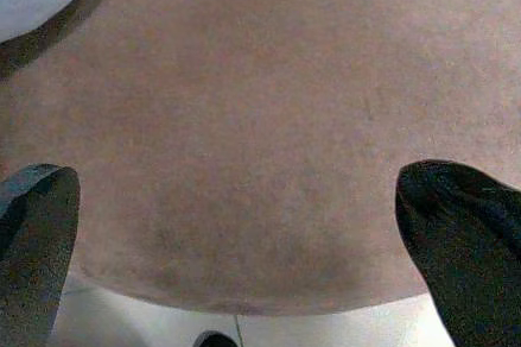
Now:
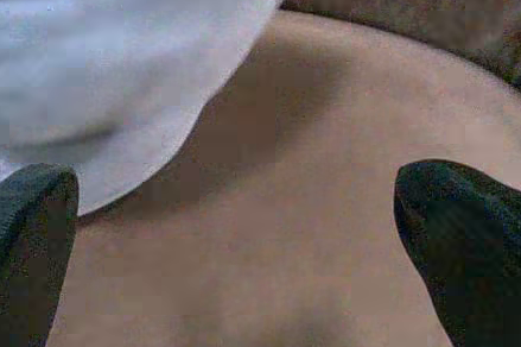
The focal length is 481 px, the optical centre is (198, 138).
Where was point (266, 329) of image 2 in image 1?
[232, 133]
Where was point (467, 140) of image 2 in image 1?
out of view
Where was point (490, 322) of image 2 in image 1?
on the gripper
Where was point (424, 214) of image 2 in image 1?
on the gripper
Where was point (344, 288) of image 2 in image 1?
[293, 80]
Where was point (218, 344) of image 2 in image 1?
[193, 157]
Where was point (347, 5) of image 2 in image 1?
out of view
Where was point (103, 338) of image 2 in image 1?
[91, 185]
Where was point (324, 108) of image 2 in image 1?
out of view
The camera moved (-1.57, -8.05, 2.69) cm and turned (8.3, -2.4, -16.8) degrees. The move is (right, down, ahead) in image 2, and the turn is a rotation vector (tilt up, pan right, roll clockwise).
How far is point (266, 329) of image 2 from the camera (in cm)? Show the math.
Same point in image 1: (232, 133)
Lens distortion: small
Without the rotation = (232, 133) rotated by (-8.3, 2.4, 16.8) degrees = (242, 215)
Parallax in y = 215 − 329 = -114 px
Pixels from centre = 215 − 138 = 77 px
Depth = (focal length × move down − pixels from centre × move ahead) / parallax = (481 × (-8.05) − 77 × 2.69) / (-114) = (-3872.05 − 207.13) / (-114) = -4079.18 / (-114) = 35.8 cm
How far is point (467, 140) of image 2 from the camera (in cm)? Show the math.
Same point in image 1: out of view, so can't triangulate
Depth by eye ≈ 48.8 cm
